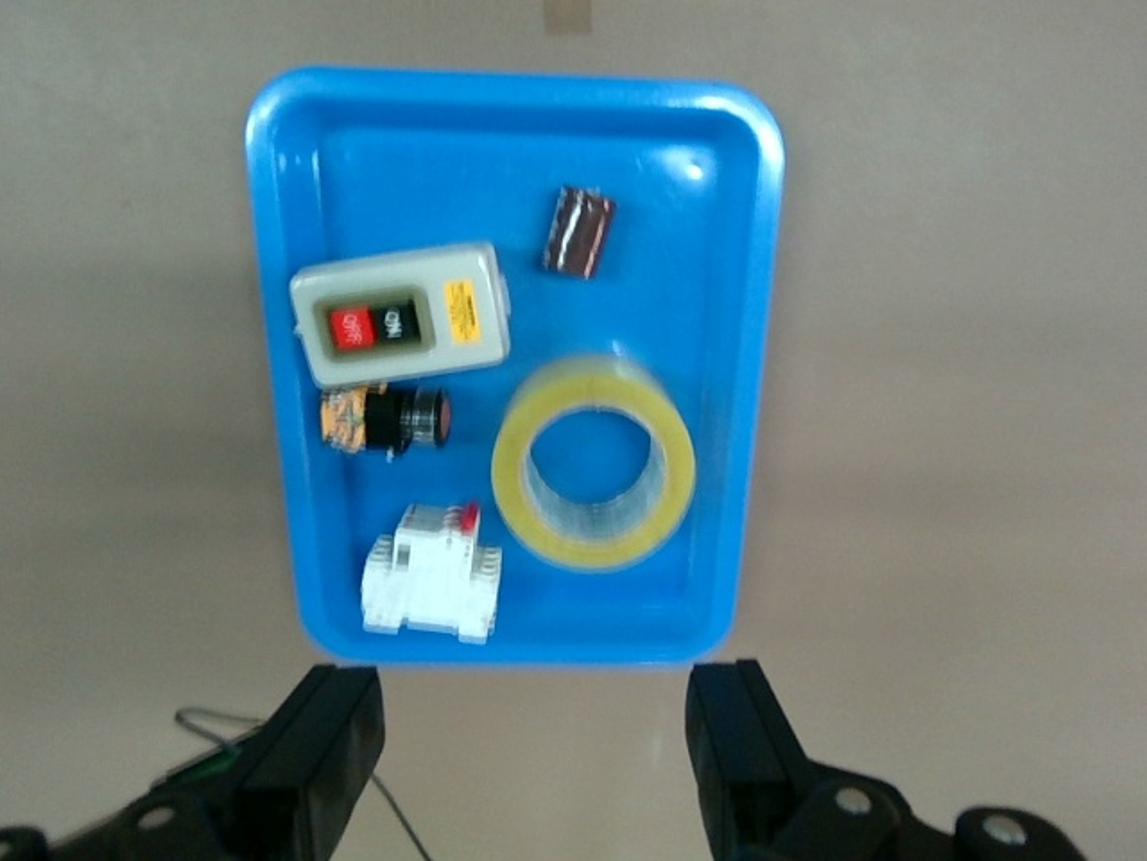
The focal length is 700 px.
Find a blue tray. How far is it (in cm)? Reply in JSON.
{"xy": [371, 162], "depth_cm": 36.2}
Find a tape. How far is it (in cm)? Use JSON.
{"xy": [592, 537], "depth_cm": 39.7}
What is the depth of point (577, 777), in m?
0.505
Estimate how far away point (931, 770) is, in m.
0.513
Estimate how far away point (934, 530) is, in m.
0.446
